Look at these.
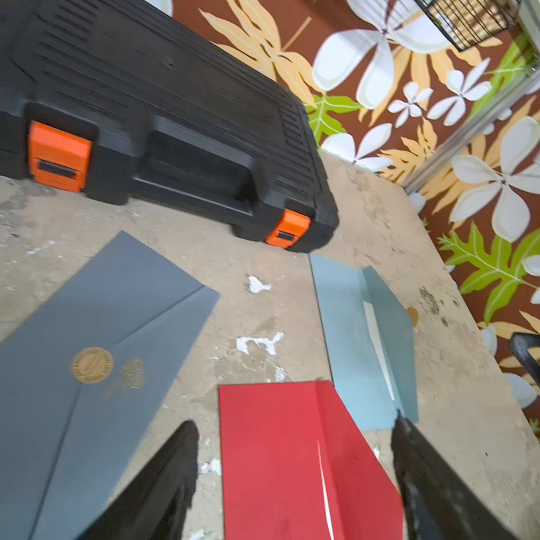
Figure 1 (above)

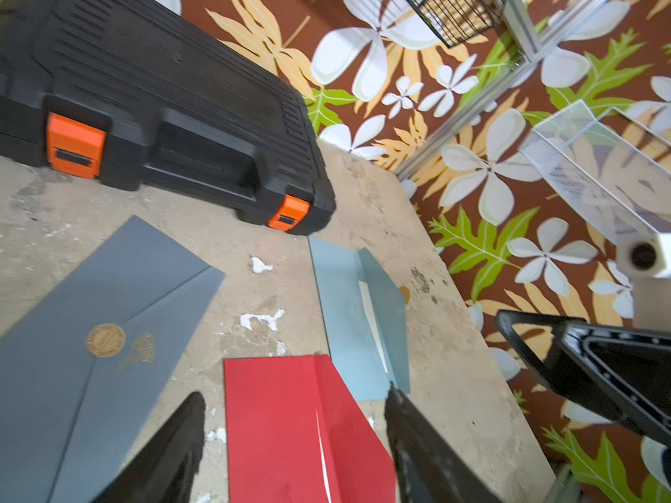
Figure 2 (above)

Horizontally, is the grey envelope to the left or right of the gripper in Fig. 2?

left

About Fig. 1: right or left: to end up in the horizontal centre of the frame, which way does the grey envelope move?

right

